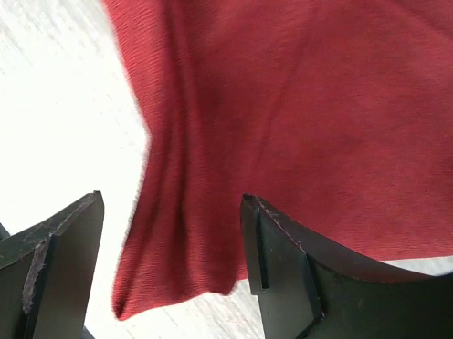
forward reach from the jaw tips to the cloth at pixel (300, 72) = 1.7 inches
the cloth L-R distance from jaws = 2.1 inches right
